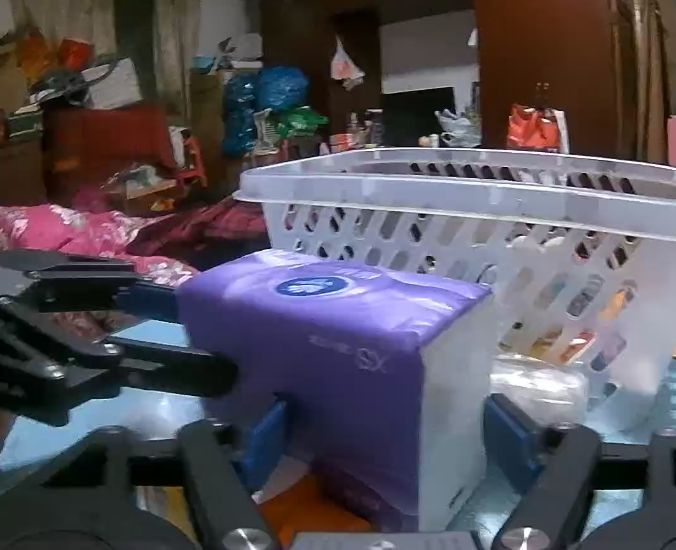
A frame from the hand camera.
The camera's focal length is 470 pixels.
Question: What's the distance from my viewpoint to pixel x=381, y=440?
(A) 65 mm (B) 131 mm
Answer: (B) 131 mm

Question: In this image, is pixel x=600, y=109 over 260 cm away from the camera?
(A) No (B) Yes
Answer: (A) No

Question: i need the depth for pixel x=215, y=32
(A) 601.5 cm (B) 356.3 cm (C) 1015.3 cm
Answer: (B) 356.3 cm

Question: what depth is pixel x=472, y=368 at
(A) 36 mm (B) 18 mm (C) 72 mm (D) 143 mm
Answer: (D) 143 mm

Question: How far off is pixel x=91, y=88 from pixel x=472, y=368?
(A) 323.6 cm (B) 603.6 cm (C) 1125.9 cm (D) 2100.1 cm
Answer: (A) 323.6 cm

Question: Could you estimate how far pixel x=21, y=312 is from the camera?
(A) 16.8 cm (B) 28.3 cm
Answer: (A) 16.8 cm

